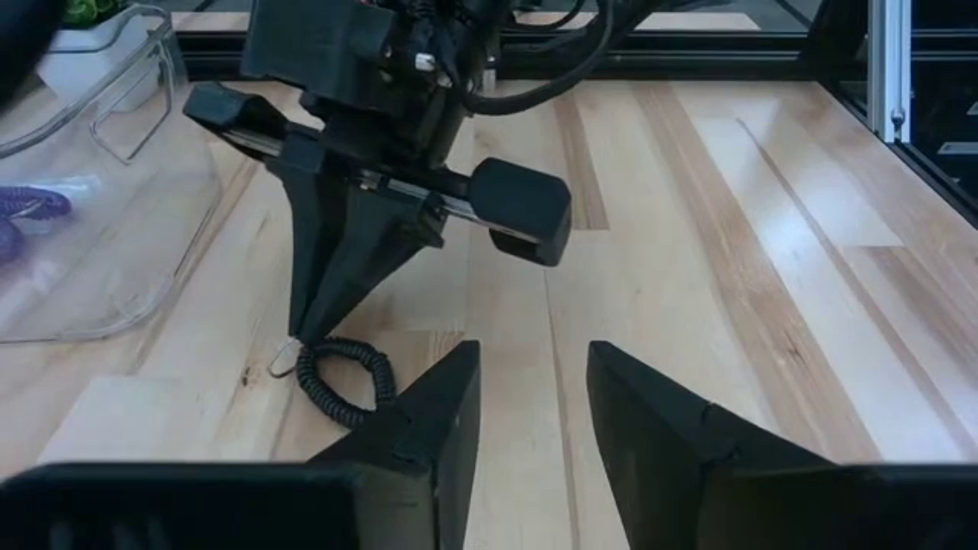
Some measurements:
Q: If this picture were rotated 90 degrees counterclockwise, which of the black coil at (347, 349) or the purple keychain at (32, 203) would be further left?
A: the purple keychain
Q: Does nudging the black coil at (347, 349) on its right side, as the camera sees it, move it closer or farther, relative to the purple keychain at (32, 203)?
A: closer
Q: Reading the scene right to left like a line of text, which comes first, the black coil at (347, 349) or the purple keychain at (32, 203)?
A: the black coil
